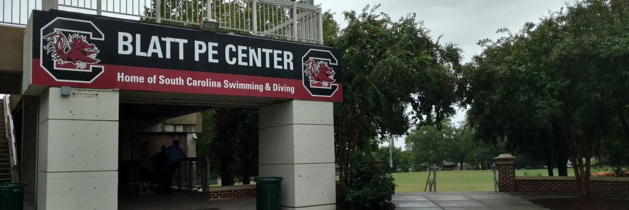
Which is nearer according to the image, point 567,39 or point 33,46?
point 33,46

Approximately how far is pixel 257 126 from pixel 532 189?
31.0 feet

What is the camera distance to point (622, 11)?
13.2m

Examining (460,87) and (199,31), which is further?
(460,87)

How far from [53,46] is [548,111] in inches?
410

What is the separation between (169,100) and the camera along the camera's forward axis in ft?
35.2

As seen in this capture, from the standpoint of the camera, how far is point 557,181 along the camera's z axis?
16609 millimetres

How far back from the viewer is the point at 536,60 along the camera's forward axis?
1290cm

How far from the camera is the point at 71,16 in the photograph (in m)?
8.70

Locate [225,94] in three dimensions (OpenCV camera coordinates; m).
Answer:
(-1.80, -0.20, 10.21)

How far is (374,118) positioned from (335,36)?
2.73 m

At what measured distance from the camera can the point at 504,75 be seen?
41.4 ft

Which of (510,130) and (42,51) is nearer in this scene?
(42,51)

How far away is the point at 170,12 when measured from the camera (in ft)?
32.7

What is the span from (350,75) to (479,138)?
7.36 meters

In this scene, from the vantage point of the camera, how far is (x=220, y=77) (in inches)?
400

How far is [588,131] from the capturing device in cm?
1459

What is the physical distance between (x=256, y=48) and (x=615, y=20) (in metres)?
8.93

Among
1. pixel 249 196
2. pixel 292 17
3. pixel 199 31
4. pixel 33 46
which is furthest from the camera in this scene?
pixel 249 196

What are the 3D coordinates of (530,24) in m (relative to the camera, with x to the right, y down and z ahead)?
(6.25, -2.31, 14.60)

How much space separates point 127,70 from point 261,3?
13.5 ft

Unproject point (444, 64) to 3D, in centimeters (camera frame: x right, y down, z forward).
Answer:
(370, -116, 1441)

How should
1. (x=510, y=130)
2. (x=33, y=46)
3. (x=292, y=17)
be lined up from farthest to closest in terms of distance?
(x=510, y=130) → (x=292, y=17) → (x=33, y=46)
